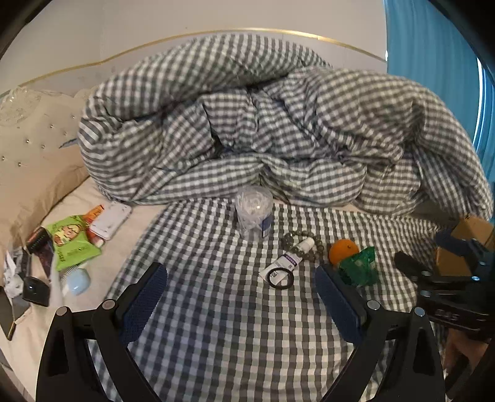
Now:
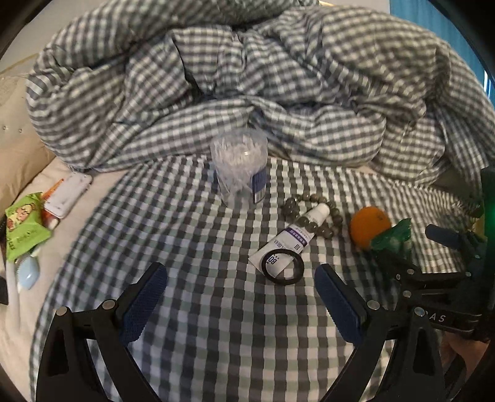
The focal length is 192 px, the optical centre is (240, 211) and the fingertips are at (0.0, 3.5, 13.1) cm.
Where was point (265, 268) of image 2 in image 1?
[269, 279]
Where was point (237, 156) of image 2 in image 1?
[252, 206]
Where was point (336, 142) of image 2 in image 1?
[325, 189]
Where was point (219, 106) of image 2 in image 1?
[238, 162]
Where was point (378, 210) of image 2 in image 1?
[350, 241]
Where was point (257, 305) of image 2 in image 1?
[264, 300]
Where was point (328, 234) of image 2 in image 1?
[311, 258]
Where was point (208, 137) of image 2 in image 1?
[229, 187]
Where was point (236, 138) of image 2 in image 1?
[252, 195]
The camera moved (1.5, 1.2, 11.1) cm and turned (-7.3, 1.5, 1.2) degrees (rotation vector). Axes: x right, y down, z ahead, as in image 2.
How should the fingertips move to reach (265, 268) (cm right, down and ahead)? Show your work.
Same point in image 1: (269, 279)
Lens distortion: too large to triangulate
Estimated depth ≈ 17.7 cm
Right of the camera ≈ 2.4 cm
Down from the camera ≈ 5.4 cm
From the fingertips = (right, down, depth) - fingertips = (2.4, 5.4, 17.7) - (0.0, 3.5, 13.1) = (2.4, 1.9, 4.6) cm
Between the fingers? no
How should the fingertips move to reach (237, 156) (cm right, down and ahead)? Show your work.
Same point in image 1: (252, 206)
Lens distortion: too large to triangulate
Estimated depth ≈ 19.5 cm
Right of the camera = (x - centre x) * depth / focal length = (237 - 240) * 19.5 / 192 = -0.3 cm
Down from the camera = (y - centre y) * depth / focal length = (156 - 211) * 19.5 / 192 = -5.6 cm
From the fingertips = (right, down, depth) - fingertips = (-0.3, -5.6, 19.5) - (0.0, 3.5, 13.1) = (-0.3, -9.1, 6.4) cm
Between the fingers? no
